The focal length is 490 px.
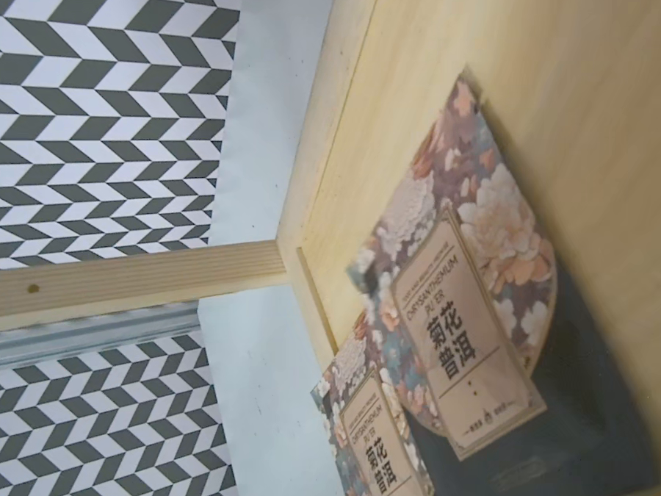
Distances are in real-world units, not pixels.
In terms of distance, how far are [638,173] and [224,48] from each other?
1.199ft

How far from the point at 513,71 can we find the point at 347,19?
87mm

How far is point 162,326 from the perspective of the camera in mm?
733

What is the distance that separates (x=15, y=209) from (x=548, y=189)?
51.3 cm

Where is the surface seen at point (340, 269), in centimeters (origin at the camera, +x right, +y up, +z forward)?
(0.6, -0.8, 19.9)

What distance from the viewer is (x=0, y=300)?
0.21 m

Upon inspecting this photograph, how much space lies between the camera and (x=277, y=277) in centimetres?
24.9

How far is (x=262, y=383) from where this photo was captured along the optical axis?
0.41 meters

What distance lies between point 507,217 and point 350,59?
0.09 meters

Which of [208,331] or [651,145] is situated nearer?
[651,145]

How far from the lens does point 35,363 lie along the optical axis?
67.7cm

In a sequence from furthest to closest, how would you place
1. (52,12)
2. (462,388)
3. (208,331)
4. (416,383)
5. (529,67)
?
(208,331) → (52,12) → (416,383) → (462,388) → (529,67)

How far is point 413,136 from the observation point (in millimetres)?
139

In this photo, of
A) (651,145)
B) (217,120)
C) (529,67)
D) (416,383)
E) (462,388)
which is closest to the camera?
(651,145)

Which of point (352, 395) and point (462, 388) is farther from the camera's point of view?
point (352, 395)

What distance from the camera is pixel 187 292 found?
0.23m

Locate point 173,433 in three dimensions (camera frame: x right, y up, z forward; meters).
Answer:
(-0.190, -0.222, 0.670)

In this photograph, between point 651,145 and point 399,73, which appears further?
point 399,73

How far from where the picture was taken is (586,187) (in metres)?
0.08

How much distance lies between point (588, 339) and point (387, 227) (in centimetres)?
7.7

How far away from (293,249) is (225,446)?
50.9cm

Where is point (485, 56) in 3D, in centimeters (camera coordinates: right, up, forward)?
(3.6, 4.0, 10.7)

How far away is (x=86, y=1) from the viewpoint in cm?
34.7
